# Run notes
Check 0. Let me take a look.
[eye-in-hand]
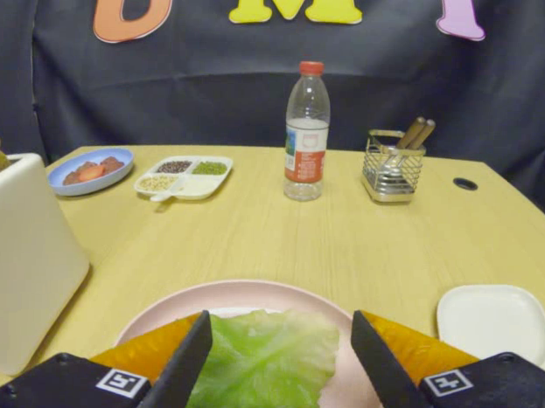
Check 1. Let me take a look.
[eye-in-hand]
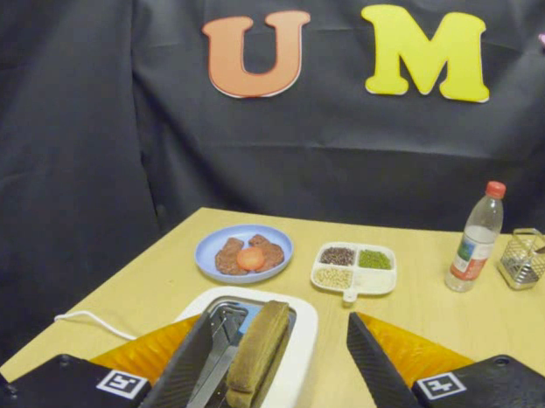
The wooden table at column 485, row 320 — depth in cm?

33.4 cm

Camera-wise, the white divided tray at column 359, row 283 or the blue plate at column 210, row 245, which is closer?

the white divided tray

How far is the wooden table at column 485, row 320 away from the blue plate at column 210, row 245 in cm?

57.9 cm

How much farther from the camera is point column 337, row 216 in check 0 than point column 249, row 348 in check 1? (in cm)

25.8 cm

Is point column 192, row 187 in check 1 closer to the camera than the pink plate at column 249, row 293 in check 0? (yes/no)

no

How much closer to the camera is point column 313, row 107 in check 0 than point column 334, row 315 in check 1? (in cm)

5.6 cm

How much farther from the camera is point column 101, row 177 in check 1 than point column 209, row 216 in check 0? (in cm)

34.3 cm

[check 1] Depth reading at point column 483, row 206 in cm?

35.8 cm

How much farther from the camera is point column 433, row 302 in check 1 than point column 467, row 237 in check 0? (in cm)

6.3 cm

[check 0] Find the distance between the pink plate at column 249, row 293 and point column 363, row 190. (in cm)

32.2 cm

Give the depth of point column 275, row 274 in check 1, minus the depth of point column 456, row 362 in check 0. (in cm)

45.1 cm

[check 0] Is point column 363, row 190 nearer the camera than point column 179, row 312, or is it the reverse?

point column 179, row 312

